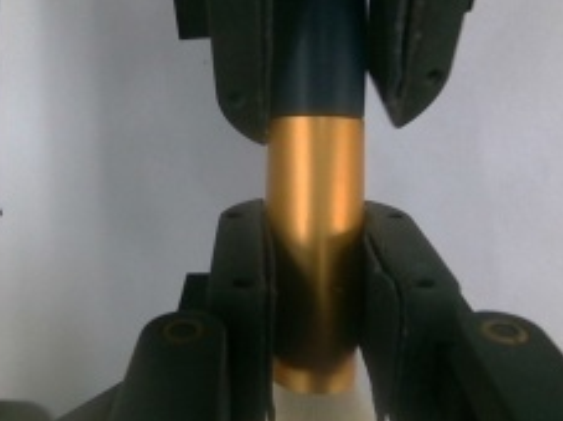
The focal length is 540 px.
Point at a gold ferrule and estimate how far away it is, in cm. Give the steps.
Pixel: (316, 149)
Opposite edges: (314, 117), (314, 392)
Size in pixels = 392 - 117 = 275 px
Actual size ~ 4.1 cm
Distance = focal length * actual size / size in pixels = 540 * 4.1 / 275 = 8.1 cm
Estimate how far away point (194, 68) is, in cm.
15.9
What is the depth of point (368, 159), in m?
0.152
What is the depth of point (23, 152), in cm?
16.4
